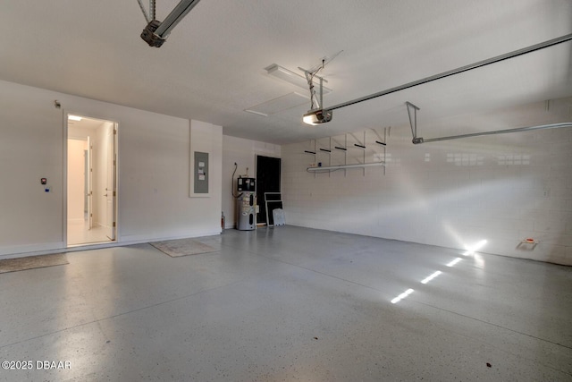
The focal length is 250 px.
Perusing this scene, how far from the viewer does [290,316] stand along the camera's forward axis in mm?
2420

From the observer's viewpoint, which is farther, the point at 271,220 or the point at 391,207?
the point at 271,220

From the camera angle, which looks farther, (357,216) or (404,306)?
(357,216)

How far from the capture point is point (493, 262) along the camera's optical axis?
4.45 meters

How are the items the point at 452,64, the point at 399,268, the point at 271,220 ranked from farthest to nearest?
the point at 271,220, the point at 399,268, the point at 452,64

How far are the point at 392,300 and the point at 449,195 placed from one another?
12.4ft

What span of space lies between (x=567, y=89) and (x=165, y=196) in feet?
25.3

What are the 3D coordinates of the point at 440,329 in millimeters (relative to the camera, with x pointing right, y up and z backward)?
(1368, -1229, -2229)

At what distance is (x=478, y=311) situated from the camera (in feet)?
8.48

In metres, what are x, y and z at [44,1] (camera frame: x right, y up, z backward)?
(-2.21, 1.73, -2.30)

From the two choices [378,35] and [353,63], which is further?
[353,63]

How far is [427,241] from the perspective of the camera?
5848 millimetres

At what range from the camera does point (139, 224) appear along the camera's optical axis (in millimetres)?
5473

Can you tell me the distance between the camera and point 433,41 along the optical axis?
2.80m

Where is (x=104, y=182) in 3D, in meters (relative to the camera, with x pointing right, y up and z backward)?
(-4.83, 0.24, -6.67)

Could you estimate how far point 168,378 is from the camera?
62.8 inches

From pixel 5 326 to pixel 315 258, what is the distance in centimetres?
373

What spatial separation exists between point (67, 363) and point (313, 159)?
736cm

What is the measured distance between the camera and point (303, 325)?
2264 mm

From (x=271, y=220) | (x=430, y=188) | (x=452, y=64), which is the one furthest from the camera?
(x=271, y=220)

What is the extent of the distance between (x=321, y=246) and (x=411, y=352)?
11.8 ft

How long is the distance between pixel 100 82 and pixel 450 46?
5009 mm

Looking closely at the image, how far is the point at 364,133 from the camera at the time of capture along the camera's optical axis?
701 centimetres
